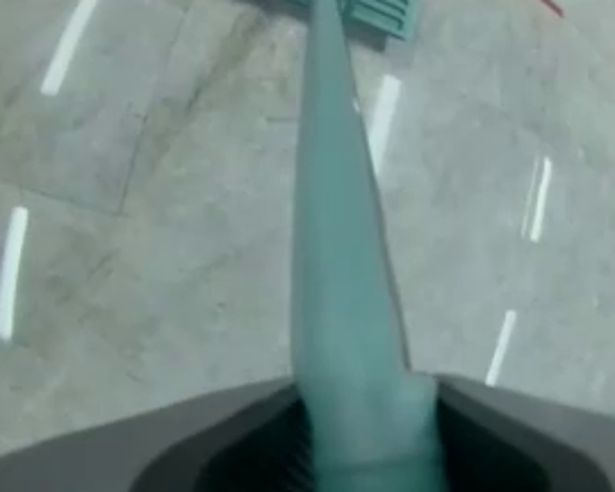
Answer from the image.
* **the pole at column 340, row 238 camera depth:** 95 mm
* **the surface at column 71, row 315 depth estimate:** 469 mm
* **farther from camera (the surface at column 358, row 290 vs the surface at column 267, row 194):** the surface at column 267, row 194
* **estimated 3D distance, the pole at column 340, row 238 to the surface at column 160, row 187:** 450 mm
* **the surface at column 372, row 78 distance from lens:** 533 mm
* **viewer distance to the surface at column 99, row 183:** 454 mm
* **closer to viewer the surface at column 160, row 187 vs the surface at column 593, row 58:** the surface at column 160, row 187
